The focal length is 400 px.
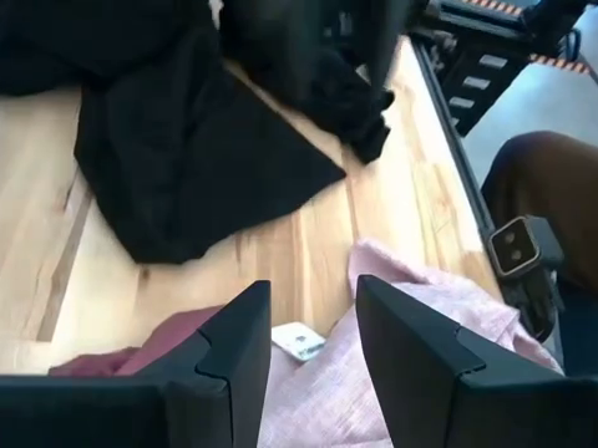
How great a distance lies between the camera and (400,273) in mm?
342

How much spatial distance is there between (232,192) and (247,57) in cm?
18.8

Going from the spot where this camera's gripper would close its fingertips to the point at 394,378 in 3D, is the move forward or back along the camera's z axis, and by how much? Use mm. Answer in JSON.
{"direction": "back", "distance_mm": 28}

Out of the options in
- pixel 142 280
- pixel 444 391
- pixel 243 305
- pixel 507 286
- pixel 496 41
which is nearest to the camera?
pixel 444 391

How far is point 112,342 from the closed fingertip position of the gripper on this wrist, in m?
0.211

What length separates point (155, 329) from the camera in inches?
10.28

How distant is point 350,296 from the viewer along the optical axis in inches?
13.52

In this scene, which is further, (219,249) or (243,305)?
(219,249)

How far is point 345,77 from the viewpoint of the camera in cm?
44.2

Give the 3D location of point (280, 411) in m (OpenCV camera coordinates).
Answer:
(-0.010, 0.100, 0.213)

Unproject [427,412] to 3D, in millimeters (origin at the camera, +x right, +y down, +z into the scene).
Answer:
(21, 32, 68)

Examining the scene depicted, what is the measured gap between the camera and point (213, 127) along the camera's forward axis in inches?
14.87

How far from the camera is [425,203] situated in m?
0.434

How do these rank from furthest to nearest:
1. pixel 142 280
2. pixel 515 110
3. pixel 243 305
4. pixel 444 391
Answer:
pixel 515 110
pixel 142 280
pixel 243 305
pixel 444 391

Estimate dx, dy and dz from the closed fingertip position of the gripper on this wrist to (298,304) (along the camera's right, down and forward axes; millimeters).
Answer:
(-5, 44, 215)

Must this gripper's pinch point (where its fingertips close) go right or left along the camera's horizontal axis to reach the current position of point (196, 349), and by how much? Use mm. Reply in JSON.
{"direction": "left", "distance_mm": 20}

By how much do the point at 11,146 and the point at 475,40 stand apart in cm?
66.6

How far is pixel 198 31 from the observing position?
0.369 m

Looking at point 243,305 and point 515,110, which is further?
point 515,110

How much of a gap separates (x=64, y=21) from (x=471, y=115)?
2.267ft

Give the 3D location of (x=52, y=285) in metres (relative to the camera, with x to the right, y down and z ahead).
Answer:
(-0.173, 0.043, 0.272)

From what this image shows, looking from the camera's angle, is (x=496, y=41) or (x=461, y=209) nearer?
(x=461, y=209)

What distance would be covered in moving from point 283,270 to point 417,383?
26.8cm

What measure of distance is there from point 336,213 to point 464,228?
14.2cm

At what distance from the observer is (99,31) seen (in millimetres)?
342

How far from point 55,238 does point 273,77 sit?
0.905 ft

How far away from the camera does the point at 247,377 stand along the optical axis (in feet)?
0.246
